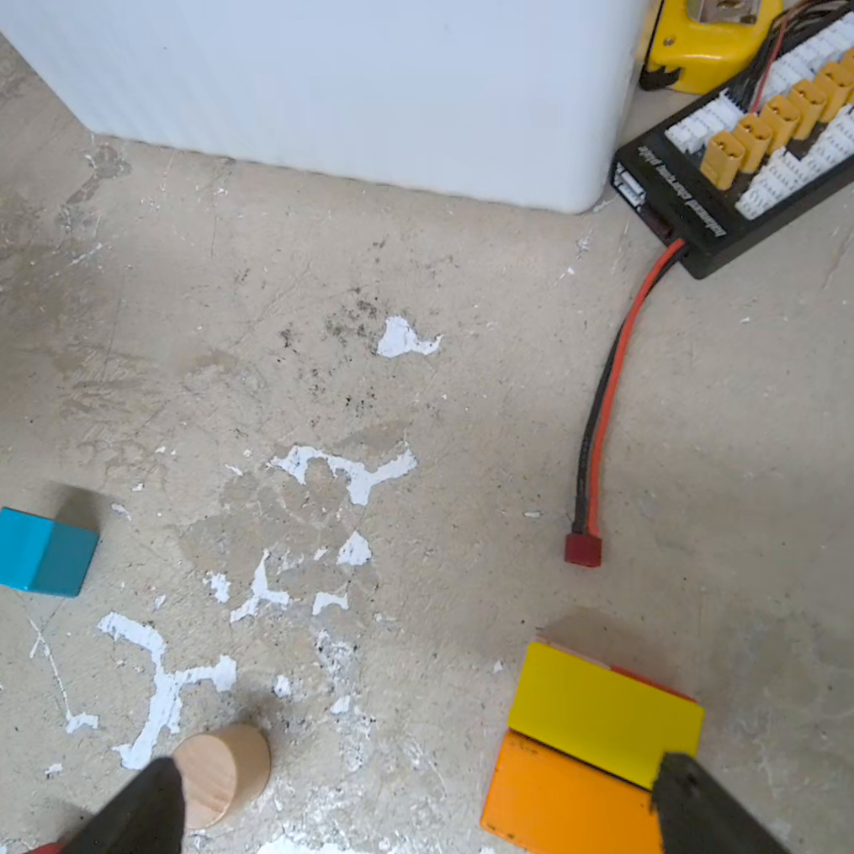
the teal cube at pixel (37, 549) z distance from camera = 10 in
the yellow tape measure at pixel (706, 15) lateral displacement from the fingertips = right: 6 in
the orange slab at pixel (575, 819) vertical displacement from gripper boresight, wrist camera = down: 3 in
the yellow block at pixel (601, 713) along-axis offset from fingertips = 3 in
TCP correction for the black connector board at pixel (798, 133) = right: 7 in, up: 4 in
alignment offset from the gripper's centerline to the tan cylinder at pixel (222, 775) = left: 3 in, down: 4 in
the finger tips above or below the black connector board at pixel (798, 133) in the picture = below
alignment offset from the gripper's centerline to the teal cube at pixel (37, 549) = left: 6 in, down: 2 in
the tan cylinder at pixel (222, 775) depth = 8 in
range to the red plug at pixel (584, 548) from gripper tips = 6 in
